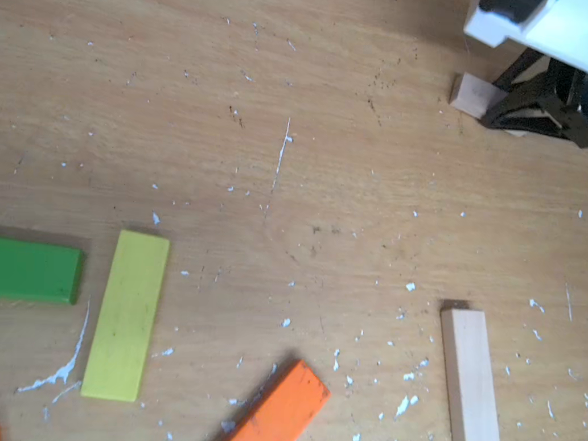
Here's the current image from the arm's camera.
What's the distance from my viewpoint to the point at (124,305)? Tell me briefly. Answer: Approximately 8.4 inches.
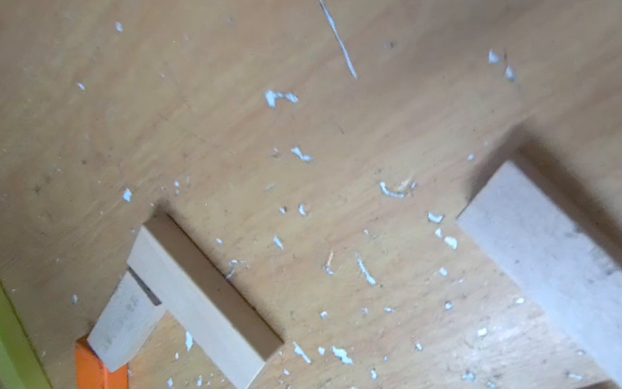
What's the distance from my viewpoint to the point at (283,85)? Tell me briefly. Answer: Approximately 7.4 inches.
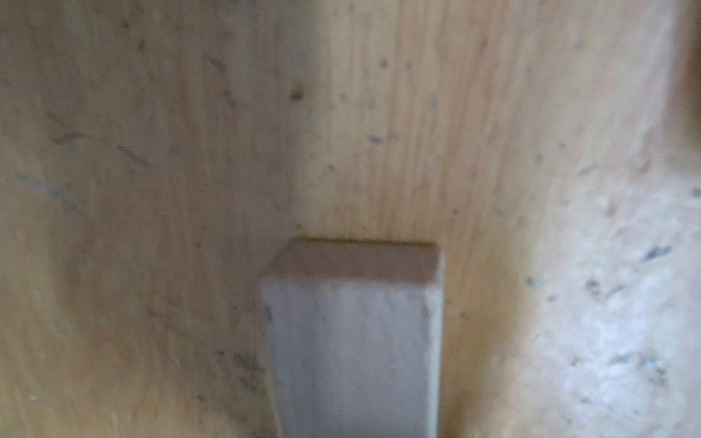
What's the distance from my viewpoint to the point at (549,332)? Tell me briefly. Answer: Approximately 2.7 inches.
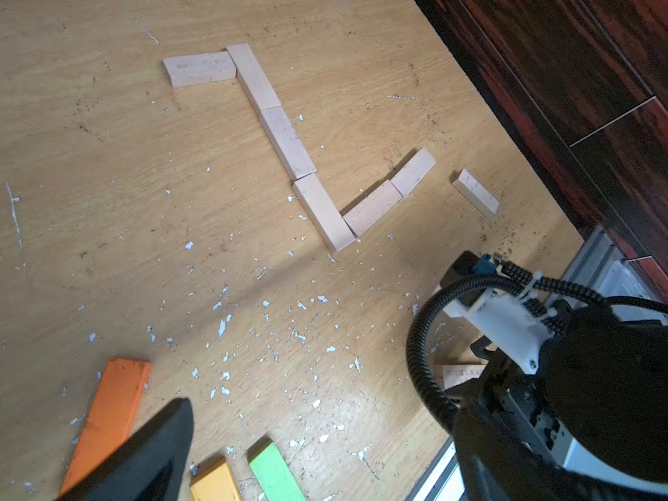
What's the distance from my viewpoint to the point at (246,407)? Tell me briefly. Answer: Approximately 9.8 inches.
